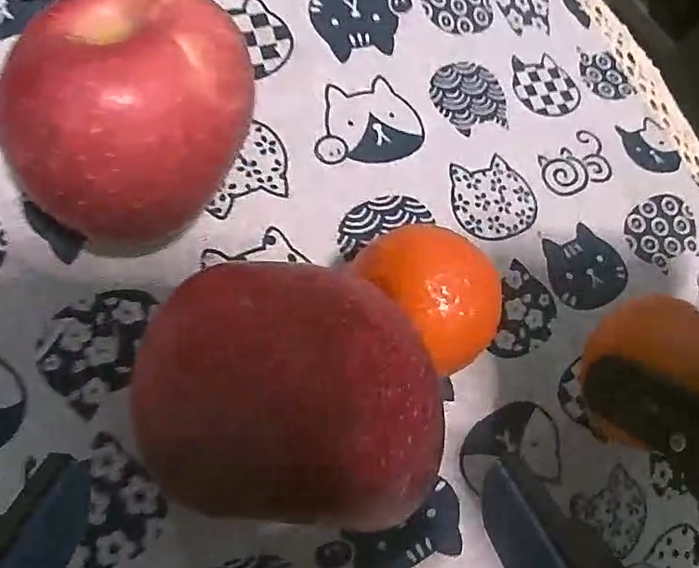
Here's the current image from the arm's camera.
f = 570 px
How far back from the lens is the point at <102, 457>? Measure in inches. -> 5.6 inches
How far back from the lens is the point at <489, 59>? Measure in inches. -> 9.5 inches
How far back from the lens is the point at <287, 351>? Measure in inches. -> 4.1 inches
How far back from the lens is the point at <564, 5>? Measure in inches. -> 10.4 inches
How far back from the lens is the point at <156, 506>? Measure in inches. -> 5.6 inches
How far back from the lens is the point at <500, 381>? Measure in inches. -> 7.7 inches
